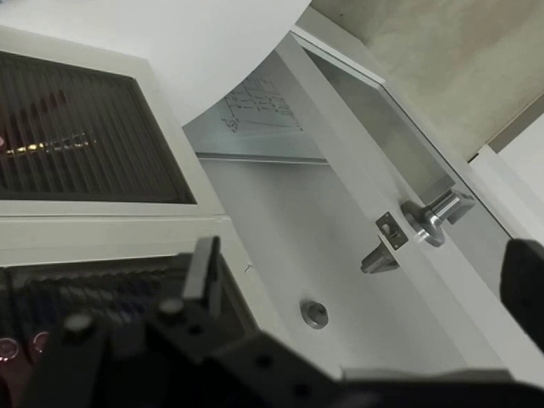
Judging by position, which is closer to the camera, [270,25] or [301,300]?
[270,25]

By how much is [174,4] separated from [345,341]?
63.5 centimetres

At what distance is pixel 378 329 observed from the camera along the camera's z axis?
102.7cm

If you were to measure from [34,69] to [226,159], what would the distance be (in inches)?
24.06

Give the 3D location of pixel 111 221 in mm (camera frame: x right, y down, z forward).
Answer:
(-142, 16, 453)

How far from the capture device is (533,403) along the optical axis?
92 mm

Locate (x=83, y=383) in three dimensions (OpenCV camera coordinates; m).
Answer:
(-0.033, 0.032, 0.091)

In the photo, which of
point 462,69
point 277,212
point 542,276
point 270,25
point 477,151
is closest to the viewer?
point 542,276

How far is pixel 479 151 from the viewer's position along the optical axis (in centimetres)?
351.3

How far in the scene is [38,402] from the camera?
0.087 meters

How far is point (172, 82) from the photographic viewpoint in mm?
754

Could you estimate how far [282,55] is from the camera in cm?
101.0

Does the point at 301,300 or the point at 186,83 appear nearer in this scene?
the point at 186,83

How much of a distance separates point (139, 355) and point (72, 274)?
12.55 inches

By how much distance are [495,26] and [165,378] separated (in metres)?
2.590

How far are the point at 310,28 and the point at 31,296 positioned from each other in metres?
1.268

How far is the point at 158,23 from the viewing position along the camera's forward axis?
662 mm

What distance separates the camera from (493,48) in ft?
8.117

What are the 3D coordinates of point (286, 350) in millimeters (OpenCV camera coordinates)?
(3, 27, 95)

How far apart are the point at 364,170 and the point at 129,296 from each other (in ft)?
1.723

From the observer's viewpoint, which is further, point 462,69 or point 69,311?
point 462,69

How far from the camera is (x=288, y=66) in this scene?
0.979 meters

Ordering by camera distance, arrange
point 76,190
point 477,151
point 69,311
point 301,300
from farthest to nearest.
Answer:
point 477,151, point 301,300, point 76,190, point 69,311
